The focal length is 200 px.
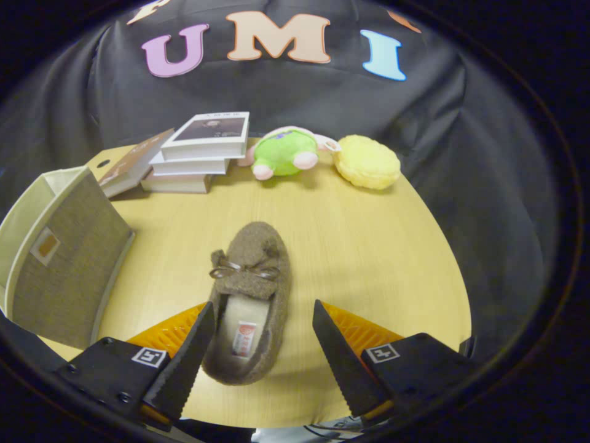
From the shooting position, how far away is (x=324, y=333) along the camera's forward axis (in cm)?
11.5

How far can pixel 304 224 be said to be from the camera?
1.195 feet

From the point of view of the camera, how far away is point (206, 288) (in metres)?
0.253

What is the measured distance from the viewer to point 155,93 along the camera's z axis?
51.1 cm

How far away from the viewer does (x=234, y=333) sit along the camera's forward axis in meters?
0.178

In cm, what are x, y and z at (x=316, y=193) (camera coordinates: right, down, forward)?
(4.8, -6.9, 42.9)

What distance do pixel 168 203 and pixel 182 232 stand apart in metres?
0.099

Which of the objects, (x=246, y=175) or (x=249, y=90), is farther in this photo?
(x=249, y=90)

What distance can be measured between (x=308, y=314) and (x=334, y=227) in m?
0.183

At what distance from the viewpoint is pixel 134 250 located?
0.267m

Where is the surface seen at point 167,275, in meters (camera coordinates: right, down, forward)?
(-0.191, 0.095, 0.252)

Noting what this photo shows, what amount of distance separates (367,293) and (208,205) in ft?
1.108

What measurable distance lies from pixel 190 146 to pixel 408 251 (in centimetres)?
48.1

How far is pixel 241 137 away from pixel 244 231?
0.236m

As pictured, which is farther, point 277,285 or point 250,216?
point 250,216

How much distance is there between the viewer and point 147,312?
20.2 centimetres

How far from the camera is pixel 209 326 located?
11.7 cm

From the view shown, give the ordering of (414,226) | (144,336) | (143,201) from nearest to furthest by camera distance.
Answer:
(144,336) → (143,201) → (414,226)

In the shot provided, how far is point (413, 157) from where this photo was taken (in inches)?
28.73

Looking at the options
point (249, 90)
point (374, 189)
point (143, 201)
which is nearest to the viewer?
point (143, 201)

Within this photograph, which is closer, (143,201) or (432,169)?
(143,201)

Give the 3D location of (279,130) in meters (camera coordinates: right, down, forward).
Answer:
(-0.027, -0.237, 0.414)

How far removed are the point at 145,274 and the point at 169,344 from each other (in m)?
0.243
